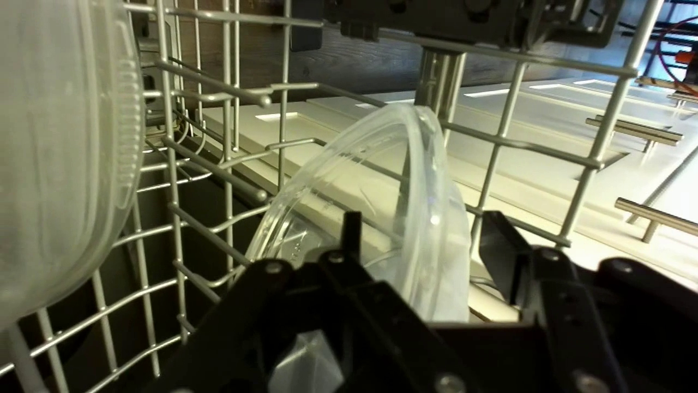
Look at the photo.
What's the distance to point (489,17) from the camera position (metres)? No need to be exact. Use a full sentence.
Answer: Point (489,17) has a depth from the camera of 0.20 m.
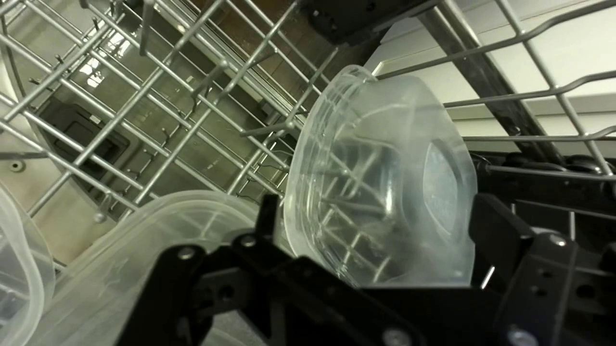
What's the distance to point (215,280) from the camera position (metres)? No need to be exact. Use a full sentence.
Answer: Point (215,280) has a depth from the camera of 0.11 m.
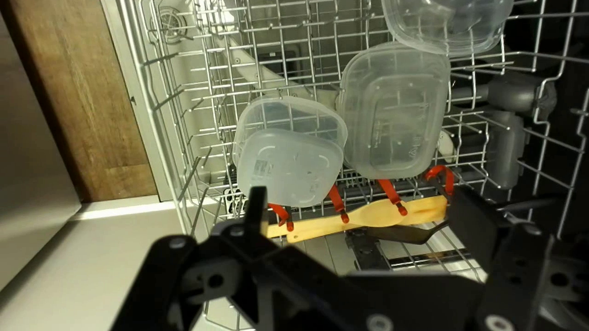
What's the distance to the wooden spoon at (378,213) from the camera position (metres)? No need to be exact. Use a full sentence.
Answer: The wooden spoon at (378,213) has a depth from the camera of 0.54 m.
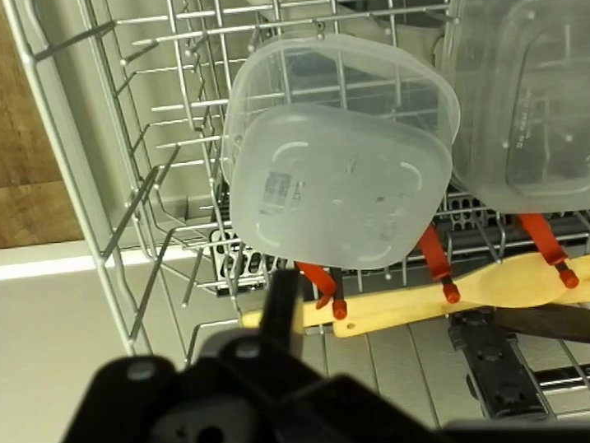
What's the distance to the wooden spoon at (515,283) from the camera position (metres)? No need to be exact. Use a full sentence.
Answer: The wooden spoon at (515,283) has a depth from the camera of 0.47 m.
